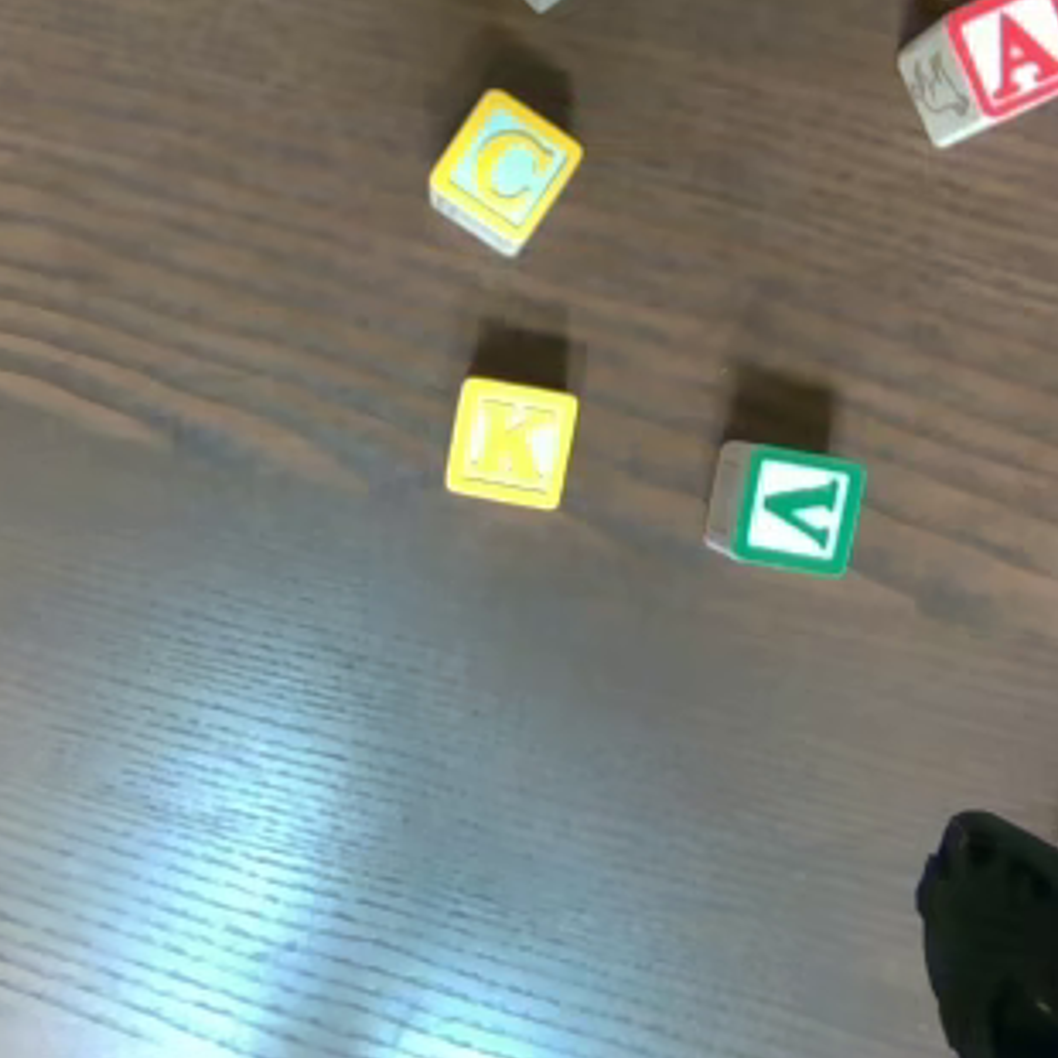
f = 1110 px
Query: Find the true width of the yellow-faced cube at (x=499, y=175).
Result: 3.0 centimeters.
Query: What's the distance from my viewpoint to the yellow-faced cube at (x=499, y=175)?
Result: 28.5 centimeters.
